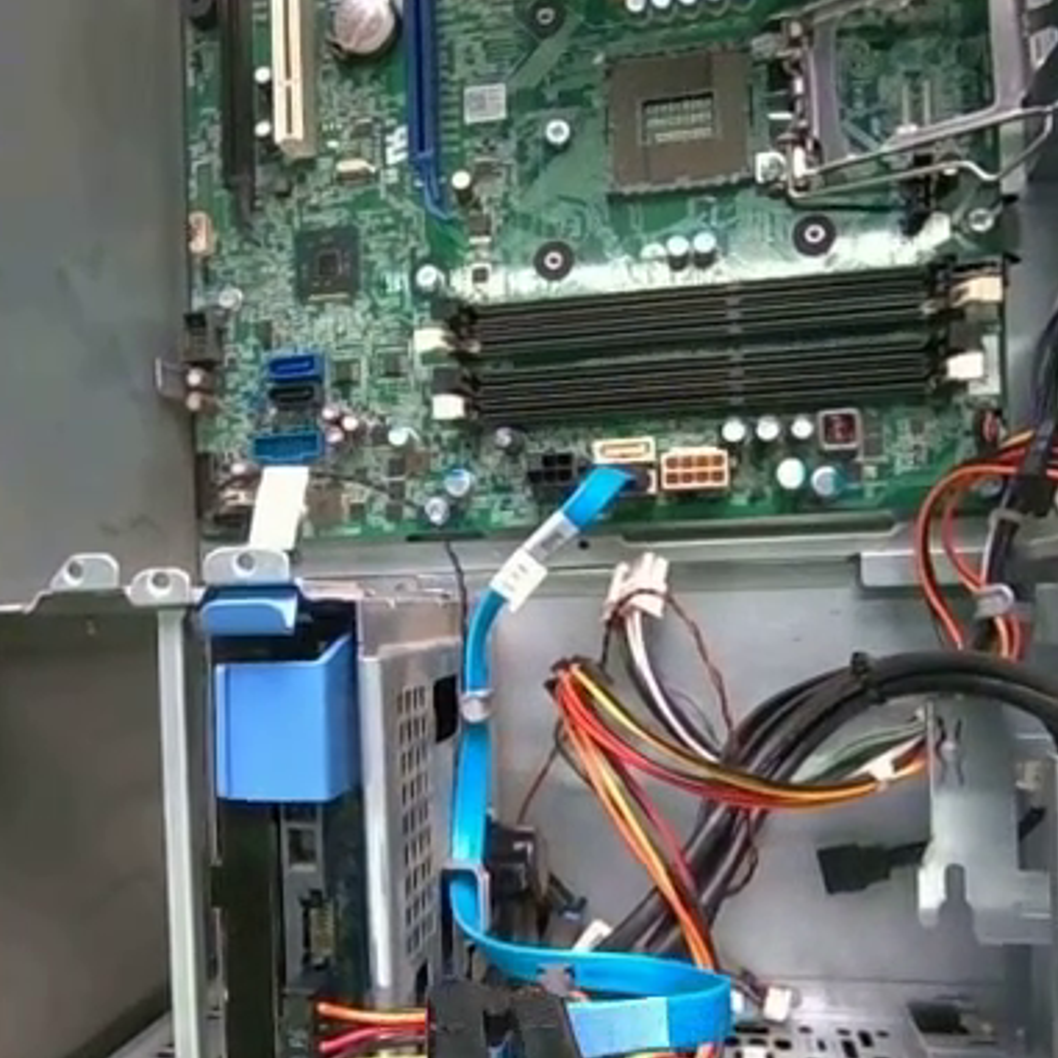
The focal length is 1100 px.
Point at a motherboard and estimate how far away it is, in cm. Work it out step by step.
Position in the image: (520, 242)
Endpoints: (190, 234), (1001, 234)
Apparent size = 1001 - 190 = 811 px
True size ~ 24.2 cm
Depth = focal length * true size / apparent size = 1100 * 24.2 / 811 = 32.8 cm
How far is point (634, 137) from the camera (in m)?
0.32
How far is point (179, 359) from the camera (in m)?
0.35
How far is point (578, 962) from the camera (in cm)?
23.5
